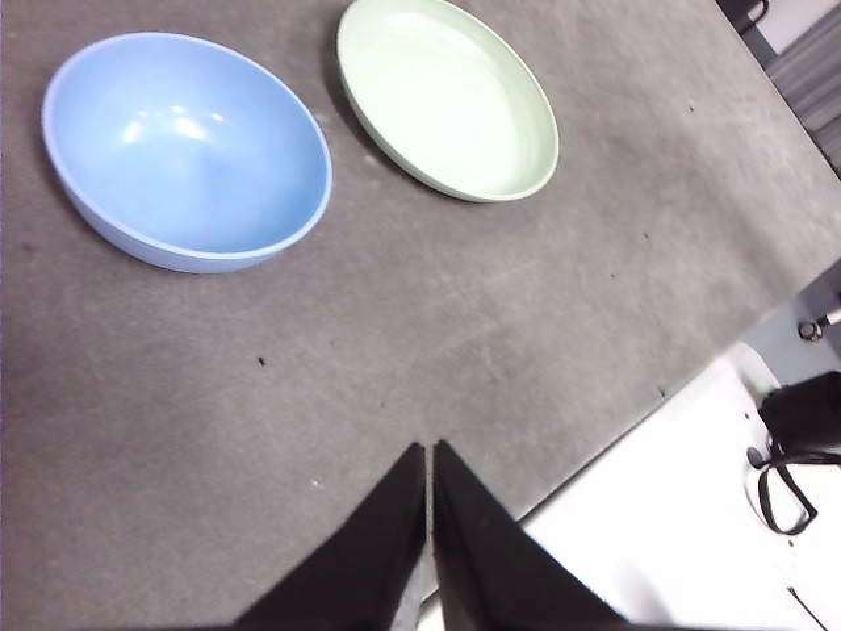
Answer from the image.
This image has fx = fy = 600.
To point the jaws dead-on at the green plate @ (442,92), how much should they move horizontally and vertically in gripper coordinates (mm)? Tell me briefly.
It's 9mm right and 71mm up.
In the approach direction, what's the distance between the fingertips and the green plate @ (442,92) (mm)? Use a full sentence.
Ignoring sideways offset, the green plate @ (442,92) is ahead of the fingertips along the approach axis by 427mm.
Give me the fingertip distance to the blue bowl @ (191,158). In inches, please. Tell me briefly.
The blue bowl @ (191,158) sits 11.5in from the gripper's fingertips.
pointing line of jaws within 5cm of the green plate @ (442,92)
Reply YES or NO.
NO.
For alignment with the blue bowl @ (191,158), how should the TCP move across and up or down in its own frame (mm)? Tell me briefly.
It's 140mm left and 35mm up.
